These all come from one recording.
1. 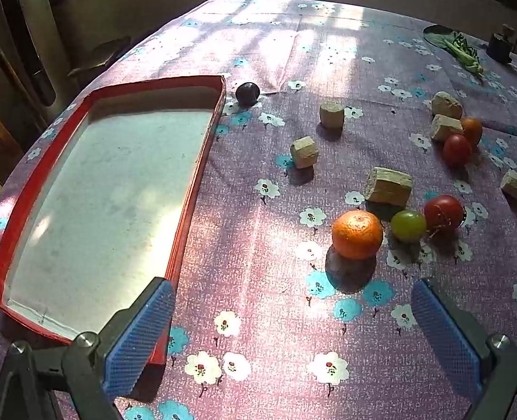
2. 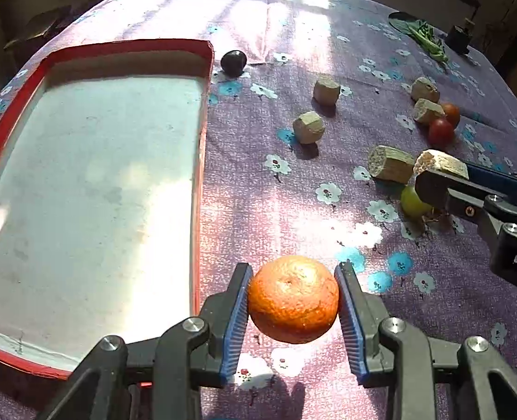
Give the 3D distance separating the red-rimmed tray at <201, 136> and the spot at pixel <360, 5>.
558 millimetres
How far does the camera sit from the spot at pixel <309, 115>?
228 millimetres
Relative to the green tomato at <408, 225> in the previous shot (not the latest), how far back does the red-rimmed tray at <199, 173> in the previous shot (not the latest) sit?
49 millimetres
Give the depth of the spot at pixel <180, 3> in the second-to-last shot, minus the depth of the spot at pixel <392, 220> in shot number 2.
934 millimetres
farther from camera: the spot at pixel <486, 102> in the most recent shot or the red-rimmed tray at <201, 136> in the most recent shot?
the spot at pixel <486, 102> in the most recent shot
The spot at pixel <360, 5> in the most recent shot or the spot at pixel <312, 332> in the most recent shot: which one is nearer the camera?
the spot at pixel <312, 332> in the most recent shot
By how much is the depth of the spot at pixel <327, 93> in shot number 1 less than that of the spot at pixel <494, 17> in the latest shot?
506 millimetres
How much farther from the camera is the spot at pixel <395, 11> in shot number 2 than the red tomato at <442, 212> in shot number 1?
327 millimetres
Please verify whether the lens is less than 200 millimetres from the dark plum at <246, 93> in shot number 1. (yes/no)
no
